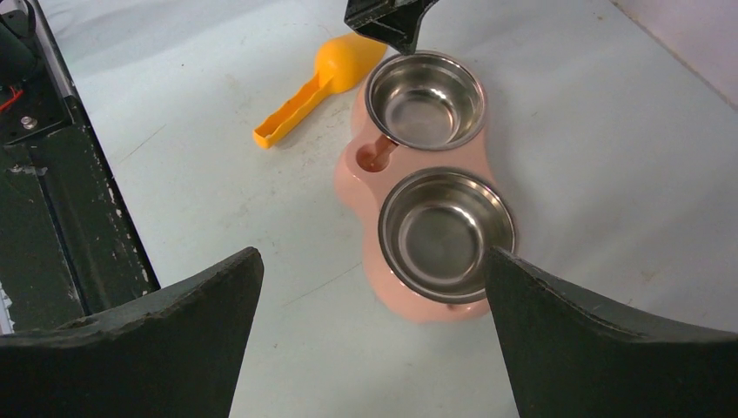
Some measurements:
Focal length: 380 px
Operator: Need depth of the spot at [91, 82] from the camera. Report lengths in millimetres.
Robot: 455 mm from the camera.
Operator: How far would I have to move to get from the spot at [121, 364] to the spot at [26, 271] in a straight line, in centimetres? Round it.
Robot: Just about 42 cm.
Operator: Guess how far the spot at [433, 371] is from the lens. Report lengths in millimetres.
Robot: I'd estimate 351 mm.
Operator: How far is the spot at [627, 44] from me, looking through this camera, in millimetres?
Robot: 519 mm from the camera.
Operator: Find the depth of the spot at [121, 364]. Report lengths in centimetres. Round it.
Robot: 7 cm from the camera.
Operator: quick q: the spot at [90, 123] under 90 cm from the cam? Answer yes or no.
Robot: yes
